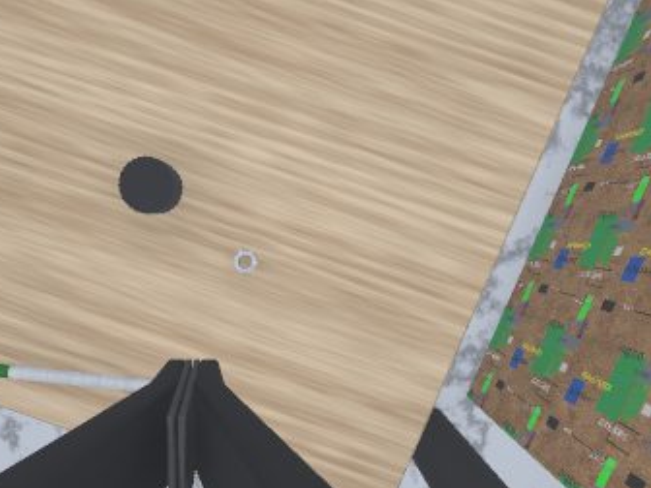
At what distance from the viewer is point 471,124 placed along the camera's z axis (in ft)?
1.114

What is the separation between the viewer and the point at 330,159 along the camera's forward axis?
0.332 metres

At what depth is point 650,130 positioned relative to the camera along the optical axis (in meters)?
0.823

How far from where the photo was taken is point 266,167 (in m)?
0.328

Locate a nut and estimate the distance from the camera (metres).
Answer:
(239,266), 0.322 metres

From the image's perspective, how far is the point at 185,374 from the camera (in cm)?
12.1

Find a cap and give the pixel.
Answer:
[150, 184]

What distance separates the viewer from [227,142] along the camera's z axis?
1.066ft

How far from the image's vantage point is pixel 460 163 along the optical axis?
0.340 m

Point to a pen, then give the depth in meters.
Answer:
(68, 378), 0.312 meters
